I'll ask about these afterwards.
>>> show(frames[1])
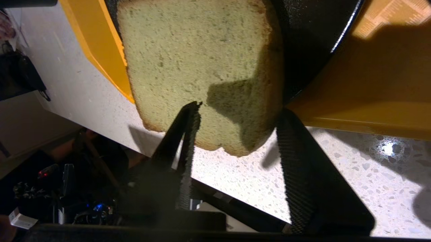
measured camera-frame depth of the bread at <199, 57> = 13.1 cm
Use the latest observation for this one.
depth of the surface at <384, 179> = 11.6 cm
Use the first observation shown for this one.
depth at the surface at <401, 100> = 9.2 cm
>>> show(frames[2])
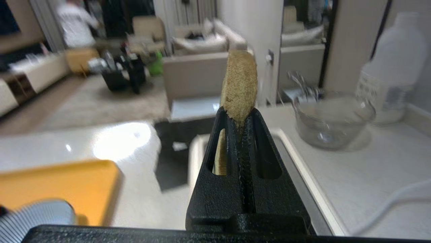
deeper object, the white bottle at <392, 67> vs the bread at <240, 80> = the white bottle
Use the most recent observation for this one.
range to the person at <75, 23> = 320.3 cm
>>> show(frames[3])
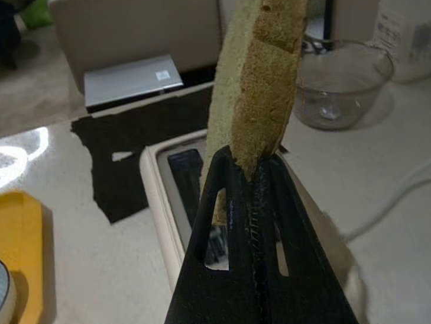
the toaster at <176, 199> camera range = 30.4 cm
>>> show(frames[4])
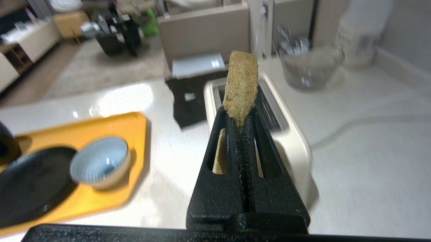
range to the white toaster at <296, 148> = 26.9 cm
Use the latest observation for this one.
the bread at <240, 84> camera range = 12.0 cm
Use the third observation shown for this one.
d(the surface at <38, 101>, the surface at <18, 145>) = 185.9 cm
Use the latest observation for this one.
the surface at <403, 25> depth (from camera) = 57.9 cm
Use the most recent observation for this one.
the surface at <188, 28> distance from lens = 199.8 cm
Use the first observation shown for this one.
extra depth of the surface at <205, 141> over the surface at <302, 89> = 2.5 cm
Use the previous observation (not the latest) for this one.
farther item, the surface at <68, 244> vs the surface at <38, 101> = the surface at <38, 101>
